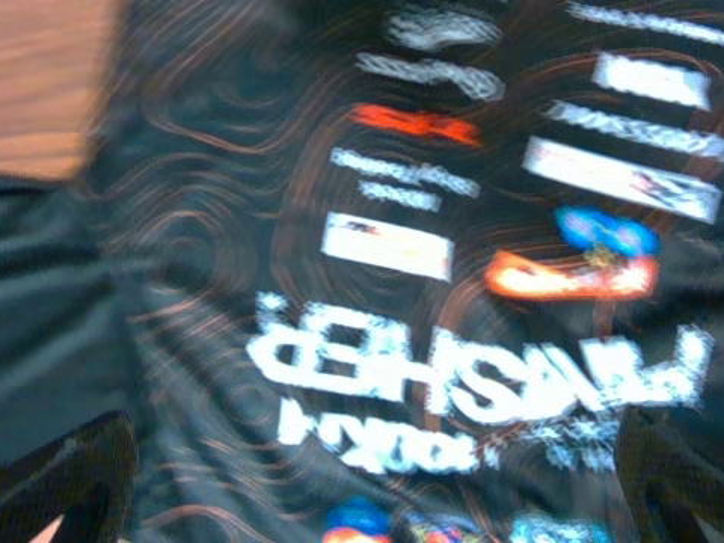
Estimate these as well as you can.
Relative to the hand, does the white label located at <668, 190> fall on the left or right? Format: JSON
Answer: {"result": "right"}
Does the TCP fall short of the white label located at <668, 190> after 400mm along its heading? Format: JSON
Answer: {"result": false}
